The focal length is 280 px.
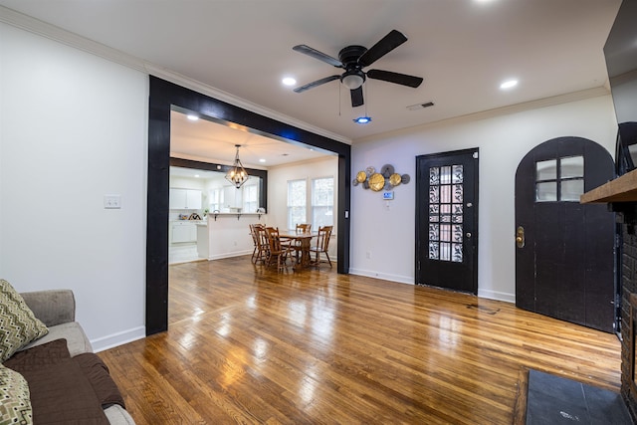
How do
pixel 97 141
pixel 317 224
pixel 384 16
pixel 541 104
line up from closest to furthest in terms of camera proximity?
pixel 384 16 < pixel 97 141 < pixel 541 104 < pixel 317 224

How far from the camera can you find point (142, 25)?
219 centimetres

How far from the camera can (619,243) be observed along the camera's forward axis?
282cm

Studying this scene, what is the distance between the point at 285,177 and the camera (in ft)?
27.1

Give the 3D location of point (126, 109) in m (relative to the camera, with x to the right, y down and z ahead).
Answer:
(-1.78, -0.95, 2.60)

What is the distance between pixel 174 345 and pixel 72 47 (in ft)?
8.78

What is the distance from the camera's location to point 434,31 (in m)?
2.21

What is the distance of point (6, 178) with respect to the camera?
204 cm

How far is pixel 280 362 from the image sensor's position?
2.21 meters

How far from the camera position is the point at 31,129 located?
84.0 inches

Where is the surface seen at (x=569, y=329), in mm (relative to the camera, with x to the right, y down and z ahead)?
(2592, 1211, 2885)

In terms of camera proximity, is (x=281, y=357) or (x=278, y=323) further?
(x=278, y=323)

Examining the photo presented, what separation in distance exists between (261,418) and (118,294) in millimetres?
1809

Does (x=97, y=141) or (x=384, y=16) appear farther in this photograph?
(x=97, y=141)

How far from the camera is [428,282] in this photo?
4.49 m

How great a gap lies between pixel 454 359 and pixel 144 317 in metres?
2.81

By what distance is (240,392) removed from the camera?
6.07ft

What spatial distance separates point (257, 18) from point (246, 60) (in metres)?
0.61

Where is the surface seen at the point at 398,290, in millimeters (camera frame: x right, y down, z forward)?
(1234, 1196, 4309)

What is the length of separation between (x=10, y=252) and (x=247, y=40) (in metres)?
2.42

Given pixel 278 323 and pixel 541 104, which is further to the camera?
pixel 541 104

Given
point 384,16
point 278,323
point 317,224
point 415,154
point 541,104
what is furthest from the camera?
point 317,224

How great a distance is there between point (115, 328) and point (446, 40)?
3812mm
